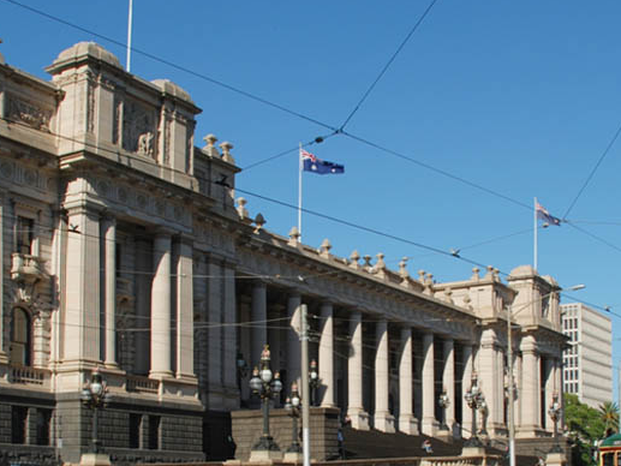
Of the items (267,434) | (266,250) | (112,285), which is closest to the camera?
(267,434)

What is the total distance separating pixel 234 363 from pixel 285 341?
43.6 feet

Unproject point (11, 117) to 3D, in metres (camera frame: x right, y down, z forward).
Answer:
(-13.02, -5.05, 46.62)

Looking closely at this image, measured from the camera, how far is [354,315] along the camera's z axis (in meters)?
78.8

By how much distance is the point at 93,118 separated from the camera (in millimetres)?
48544

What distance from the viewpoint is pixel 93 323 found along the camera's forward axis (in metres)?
47.6

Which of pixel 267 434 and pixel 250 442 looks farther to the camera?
pixel 250 442

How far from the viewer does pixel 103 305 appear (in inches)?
1917

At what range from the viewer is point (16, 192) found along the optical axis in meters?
46.1

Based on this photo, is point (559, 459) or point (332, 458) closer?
point (332, 458)

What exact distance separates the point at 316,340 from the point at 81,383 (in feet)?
102

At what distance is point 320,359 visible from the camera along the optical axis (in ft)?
242

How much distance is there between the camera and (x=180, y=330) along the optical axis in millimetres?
53050

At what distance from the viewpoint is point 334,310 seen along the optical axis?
78762 millimetres

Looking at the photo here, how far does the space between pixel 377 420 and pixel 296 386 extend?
17.9 m

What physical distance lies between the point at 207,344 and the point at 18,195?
50.2 ft

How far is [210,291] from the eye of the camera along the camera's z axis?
2269 inches

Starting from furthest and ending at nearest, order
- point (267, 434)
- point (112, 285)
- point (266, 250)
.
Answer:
point (266, 250)
point (112, 285)
point (267, 434)

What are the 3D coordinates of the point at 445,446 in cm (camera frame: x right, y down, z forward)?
(935, 1486, 7642)

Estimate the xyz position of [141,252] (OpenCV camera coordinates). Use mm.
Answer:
(-8329, 976, 53052)

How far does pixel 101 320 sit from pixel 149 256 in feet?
19.0

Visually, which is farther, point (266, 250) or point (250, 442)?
point (266, 250)

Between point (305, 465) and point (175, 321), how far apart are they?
1729cm
